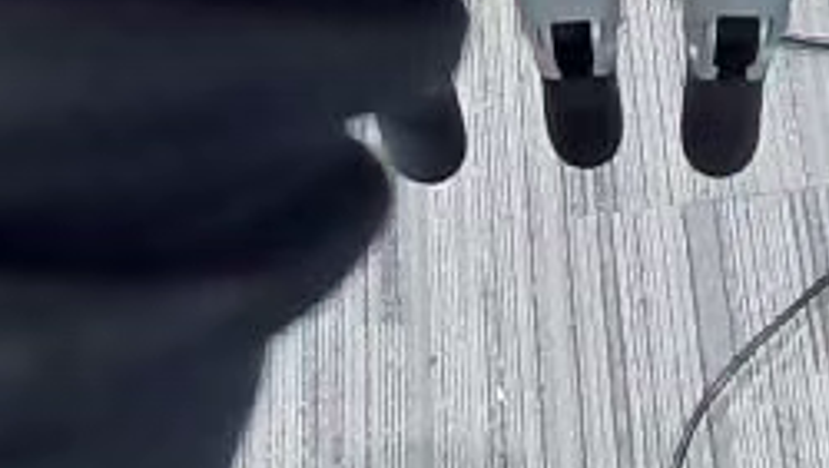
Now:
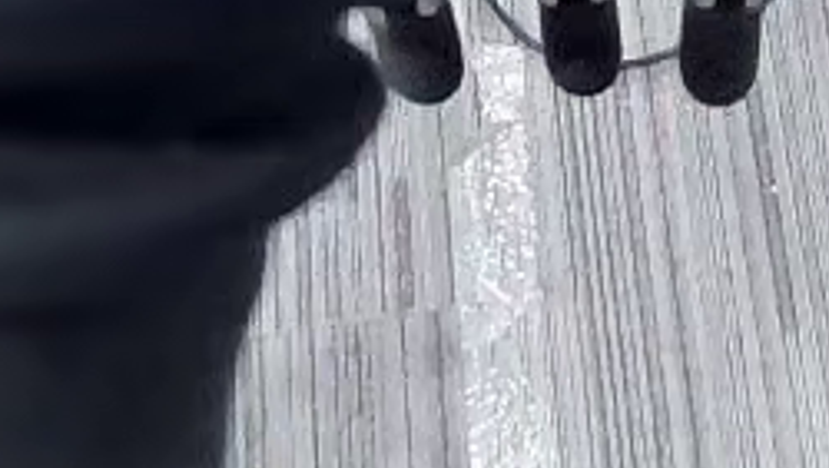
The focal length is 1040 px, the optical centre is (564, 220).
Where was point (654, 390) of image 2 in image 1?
hidden
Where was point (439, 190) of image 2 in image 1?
out of view
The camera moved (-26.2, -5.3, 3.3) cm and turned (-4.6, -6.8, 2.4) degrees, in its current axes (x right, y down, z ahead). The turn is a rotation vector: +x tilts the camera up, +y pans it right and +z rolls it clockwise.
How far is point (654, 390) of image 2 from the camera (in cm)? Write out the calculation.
Same point in image 1: hidden, so can't triangulate
Depth by eye ~ 64.7 cm
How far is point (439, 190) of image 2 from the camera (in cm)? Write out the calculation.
Same point in image 1: out of view, so can't triangulate
Depth by eye ~ 69.2 cm
